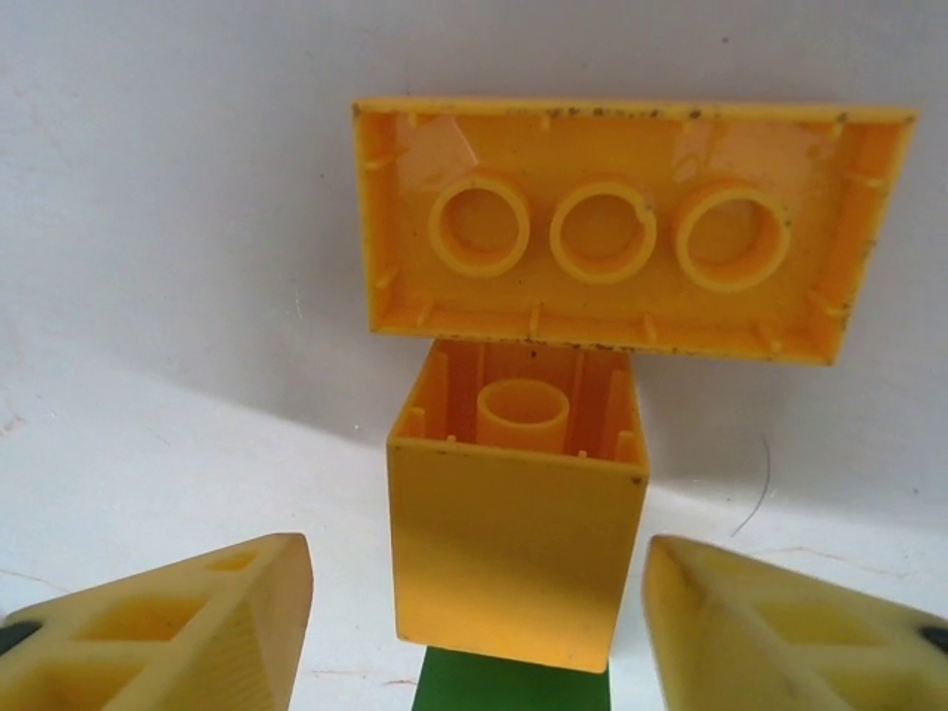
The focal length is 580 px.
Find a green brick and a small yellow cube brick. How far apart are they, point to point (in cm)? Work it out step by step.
Green brick: at (511, 689), depth ≈ 9.1 cm
Small yellow cube brick: at (519, 548), depth ≈ 7.6 cm
Offset across the image ≈ 2.8 cm
Depth offset = 9.1 − 7.6 = 1.5 cm
Straight-line distance = √(offset across the image² + depth offset²) = √(2.8² + 1.5²) = 3.2 cm
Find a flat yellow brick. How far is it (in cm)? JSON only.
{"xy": [622, 230], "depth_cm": 7.8}
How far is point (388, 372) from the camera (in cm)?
10.1
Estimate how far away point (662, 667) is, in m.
0.087
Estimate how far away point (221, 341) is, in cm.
10.4
